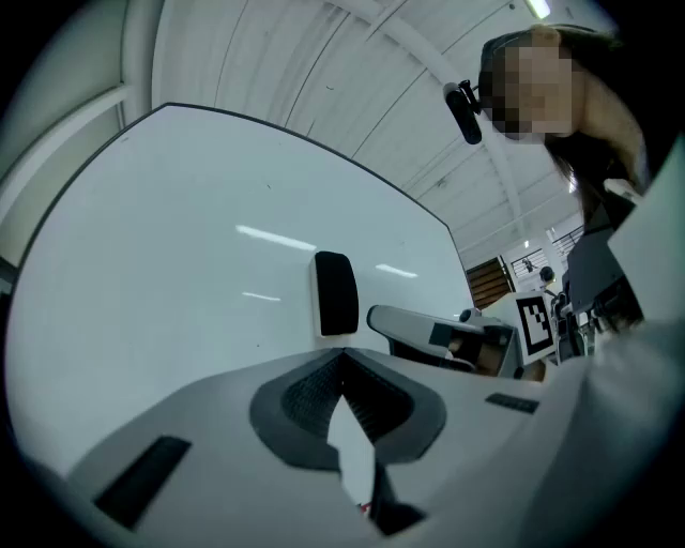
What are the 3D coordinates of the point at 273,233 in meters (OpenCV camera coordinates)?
(-0.103, -0.058, 0.226)

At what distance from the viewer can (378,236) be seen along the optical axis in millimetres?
365

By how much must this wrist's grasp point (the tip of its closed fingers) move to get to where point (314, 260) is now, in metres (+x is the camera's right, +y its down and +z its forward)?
(-0.048, -0.070, 0.114)

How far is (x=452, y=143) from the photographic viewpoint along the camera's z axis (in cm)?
120.3

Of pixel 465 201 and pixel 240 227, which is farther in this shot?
pixel 465 201

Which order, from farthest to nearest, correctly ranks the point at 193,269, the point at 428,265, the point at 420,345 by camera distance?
the point at 428,265 > the point at 193,269 > the point at 420,345

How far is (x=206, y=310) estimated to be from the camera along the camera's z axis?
5.77 inches

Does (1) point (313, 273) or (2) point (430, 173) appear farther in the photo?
(2) point (430, 173)

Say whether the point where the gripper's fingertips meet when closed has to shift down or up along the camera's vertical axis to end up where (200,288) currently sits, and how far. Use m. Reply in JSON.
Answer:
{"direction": "up", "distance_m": 0.035}

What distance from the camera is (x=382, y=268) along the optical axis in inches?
12.97

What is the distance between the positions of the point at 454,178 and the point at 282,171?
2.174m

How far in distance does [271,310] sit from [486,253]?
4.399 m

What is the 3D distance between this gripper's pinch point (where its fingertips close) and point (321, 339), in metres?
0.109

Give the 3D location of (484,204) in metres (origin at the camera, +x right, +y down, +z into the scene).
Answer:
(2.108, -1.008, 1.844)

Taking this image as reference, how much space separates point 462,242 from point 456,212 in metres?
0.902

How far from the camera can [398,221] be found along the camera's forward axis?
0.456m

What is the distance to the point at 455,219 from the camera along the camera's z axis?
7.190ft

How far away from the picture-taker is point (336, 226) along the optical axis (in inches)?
11.87

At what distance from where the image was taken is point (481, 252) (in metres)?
2.934

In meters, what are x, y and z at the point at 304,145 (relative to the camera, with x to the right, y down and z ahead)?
(-0.101, -0.340, 0.358)

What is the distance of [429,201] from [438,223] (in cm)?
161.1

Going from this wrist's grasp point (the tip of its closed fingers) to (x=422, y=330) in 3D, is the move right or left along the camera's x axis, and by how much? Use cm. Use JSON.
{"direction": "right", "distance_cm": 5.5}

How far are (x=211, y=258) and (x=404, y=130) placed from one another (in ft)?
5.904

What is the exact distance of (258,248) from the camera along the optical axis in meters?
0.206

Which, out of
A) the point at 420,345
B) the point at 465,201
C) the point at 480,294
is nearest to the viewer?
the point at 420,345

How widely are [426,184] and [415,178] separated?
0.184 meters
